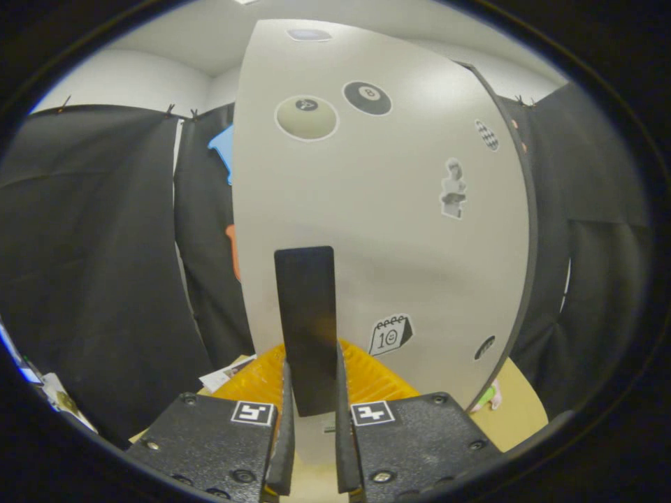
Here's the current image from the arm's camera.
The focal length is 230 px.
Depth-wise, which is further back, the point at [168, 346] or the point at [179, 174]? As for the point at [168, 346] and the point at [179, 174], the farther away is the point at [179, 174].
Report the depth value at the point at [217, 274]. The z-distance from the camera to the point at [217, 274] is 822 mm.
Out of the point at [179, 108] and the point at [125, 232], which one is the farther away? Of the point at [179, 108] and the point at [125, 232], the one with the larger depth is the point at [179, 108].
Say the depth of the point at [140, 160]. The camera's distance to the point at [140, 160] comes out to 602 mm.
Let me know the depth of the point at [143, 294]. Measured from the camera, the point at [143, 294] is 622 mm away.
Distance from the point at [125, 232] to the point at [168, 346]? distance from the point at [168, 346] to the point at [125, 232] is roughly 569 mm
